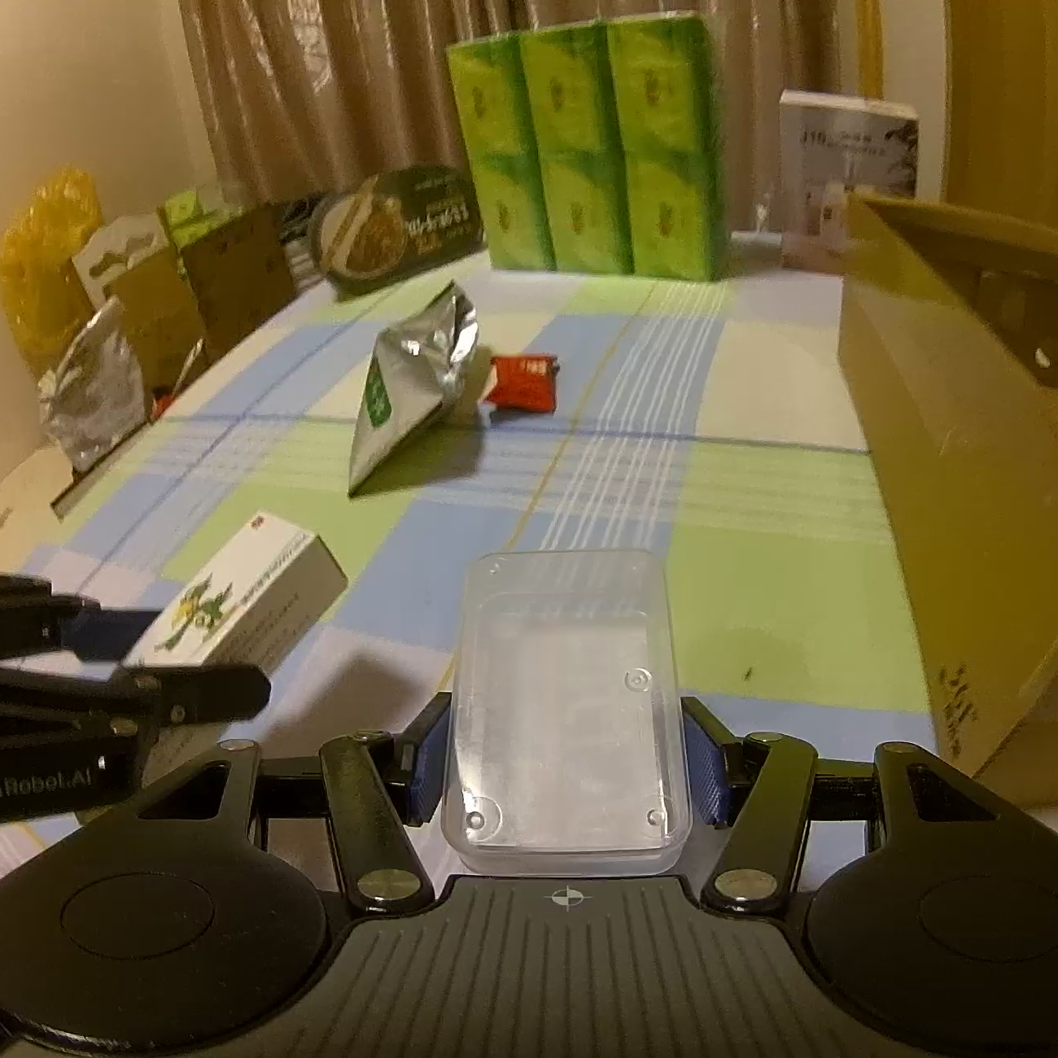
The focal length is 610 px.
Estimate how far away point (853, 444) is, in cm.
32.8
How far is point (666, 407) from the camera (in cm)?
37.4
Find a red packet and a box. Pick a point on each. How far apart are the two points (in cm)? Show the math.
Red packet: pixel (525, 380), depth ≈ 38.8 cm
Box: pixel (272, 582), depth ≈ 17.9 cm
Gap across the image ≈ 14.3 cm
Depth gap = 38.8 - 17.9 = 20.9 cm
Distance = √(gap across the image² + depth gap²) = √(14.3² + 20.9²) = 25.3 cm
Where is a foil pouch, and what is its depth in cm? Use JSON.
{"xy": [421, 365], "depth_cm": 35.7}
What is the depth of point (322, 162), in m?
1.43
